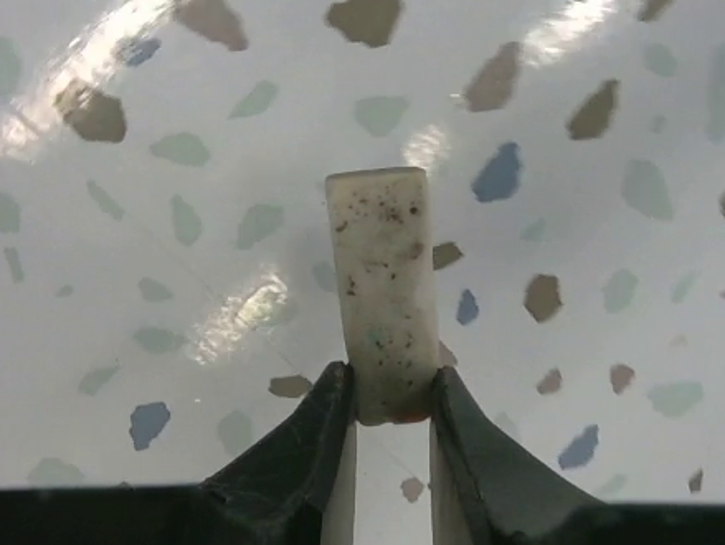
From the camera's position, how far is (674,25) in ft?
0.581

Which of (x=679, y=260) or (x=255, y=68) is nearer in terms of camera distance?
(x=255, y=68)

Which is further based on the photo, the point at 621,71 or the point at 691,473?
the point at 691,473

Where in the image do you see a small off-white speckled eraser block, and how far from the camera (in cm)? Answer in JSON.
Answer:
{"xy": [383, 279], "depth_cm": 13.0}

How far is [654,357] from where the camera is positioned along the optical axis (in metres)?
0.211

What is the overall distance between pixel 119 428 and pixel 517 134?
0.154 metres

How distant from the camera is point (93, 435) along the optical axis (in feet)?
0.693

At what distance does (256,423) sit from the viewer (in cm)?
21.2

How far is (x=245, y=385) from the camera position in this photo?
208 millimetres

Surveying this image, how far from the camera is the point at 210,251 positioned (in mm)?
193

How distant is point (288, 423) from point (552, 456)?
0.477 ft

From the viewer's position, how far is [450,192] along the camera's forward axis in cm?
19.0

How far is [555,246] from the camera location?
7.74 inches

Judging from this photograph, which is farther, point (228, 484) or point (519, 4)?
point (519, 4)

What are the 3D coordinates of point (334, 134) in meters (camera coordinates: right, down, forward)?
(-0.008, -0.038, 0.184)

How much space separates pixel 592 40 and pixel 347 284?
105 mm

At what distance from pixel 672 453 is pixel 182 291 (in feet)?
0.581

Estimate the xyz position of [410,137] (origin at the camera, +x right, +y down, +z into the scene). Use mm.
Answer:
(14, -38, 185)
